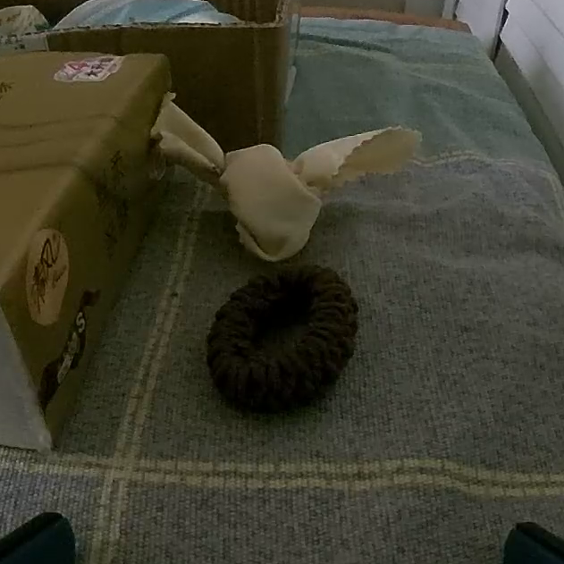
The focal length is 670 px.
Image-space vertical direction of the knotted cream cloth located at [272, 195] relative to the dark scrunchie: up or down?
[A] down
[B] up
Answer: B
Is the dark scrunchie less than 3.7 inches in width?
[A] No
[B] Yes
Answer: B
